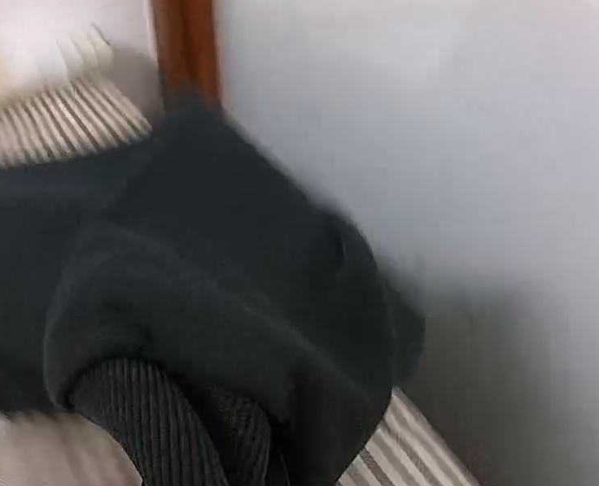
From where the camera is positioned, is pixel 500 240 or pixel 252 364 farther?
pixel 500 240

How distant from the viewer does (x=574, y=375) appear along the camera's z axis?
26.2 centimetres

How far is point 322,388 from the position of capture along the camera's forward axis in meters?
0.12

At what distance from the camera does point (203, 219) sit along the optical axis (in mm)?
190

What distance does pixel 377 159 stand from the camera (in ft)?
1.18

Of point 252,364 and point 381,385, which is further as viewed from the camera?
point 381,385

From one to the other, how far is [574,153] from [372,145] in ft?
0.51

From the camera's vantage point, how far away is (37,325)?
186mm

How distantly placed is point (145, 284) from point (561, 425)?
0.28 metres

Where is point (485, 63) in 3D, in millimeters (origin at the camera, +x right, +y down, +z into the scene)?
(105, -102, 257)

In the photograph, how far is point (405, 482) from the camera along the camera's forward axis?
6.00 inches

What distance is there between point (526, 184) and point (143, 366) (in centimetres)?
23.9

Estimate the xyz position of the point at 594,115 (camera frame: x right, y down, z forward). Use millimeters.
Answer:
(146, -68, 213)

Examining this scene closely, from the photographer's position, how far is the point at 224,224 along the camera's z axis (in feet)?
0.62

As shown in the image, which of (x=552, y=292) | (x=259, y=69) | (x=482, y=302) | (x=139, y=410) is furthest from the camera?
(x=259, y=69)

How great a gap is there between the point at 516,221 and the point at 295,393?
0.22m

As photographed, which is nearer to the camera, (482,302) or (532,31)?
(532,31)

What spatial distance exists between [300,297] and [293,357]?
0.06 meters

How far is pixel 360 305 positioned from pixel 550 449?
0.21 meters

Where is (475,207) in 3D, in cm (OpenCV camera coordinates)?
(11.0, -2.5, 30.2)

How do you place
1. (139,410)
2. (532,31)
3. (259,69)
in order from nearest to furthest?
(139,410)
(532,31)
(259,69)

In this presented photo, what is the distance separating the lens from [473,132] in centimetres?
28.3

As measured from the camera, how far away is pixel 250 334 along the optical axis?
11.1cm
